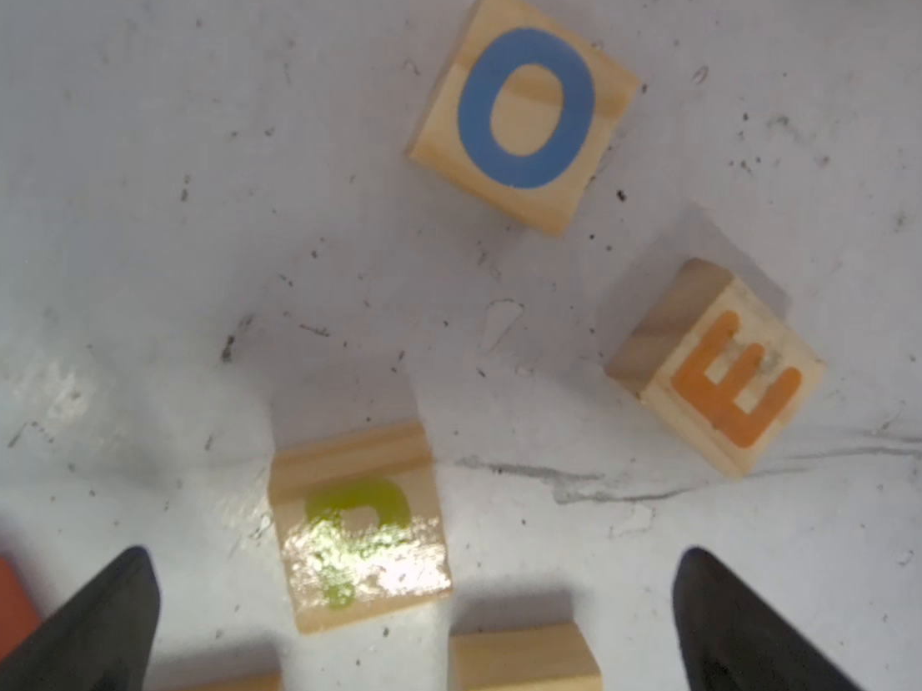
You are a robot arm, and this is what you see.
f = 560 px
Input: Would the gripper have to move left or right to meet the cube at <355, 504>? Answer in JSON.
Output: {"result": "left"}
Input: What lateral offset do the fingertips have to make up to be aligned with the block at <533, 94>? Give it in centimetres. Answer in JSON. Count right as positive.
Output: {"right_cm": 1.8}
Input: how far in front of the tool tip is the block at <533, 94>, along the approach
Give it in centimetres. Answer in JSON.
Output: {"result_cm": 3.3}
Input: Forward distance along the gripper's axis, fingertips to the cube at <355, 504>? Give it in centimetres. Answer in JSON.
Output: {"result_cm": 1.1}
